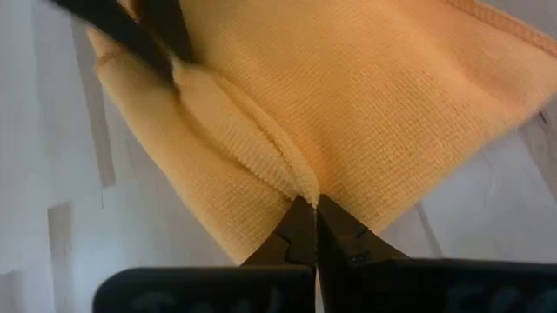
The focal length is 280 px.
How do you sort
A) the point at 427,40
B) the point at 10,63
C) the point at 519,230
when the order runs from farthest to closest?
the point at 10,63
the point at 427,40
the point at 519,230

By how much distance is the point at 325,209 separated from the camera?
90mm

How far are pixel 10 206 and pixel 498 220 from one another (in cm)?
23.7

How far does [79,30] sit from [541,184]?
24.4cm

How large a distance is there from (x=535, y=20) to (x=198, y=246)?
172 mm

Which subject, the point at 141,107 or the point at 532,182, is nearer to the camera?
the point at 532,182

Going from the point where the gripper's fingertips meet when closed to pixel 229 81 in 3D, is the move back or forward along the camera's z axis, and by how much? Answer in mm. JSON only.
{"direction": "forward", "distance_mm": 27}

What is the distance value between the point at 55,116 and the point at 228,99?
0.111 meters

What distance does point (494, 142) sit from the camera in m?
0.111

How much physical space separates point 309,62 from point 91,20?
9.4 centimetres

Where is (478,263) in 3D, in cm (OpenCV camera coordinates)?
(2.6, 1.4, 3.7)

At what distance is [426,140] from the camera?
11.0 centimetres

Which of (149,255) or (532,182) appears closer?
(532,182)

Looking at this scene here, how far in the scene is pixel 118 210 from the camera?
0.459ft

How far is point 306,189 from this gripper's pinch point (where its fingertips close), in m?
0.006

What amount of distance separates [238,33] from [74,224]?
129 mm

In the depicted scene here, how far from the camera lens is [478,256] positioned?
10.3cm

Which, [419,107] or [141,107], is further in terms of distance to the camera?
[141,107]

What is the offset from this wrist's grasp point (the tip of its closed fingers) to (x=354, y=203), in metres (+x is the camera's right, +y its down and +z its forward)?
(0.019, 0.000, 0.002)

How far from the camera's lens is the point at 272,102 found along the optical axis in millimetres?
129

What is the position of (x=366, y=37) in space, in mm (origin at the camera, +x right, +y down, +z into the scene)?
(40, -55, 128)

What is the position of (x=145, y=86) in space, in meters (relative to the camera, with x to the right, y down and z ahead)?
(-0.068, -0.036, 0.143)

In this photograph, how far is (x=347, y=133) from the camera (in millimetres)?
119

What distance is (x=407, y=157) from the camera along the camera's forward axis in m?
0.111

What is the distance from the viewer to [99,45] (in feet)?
0.509

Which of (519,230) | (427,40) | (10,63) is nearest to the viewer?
(519,230)

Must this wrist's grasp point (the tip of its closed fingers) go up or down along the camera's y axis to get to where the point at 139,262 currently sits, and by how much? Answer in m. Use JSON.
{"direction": "down", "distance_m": 0.031}
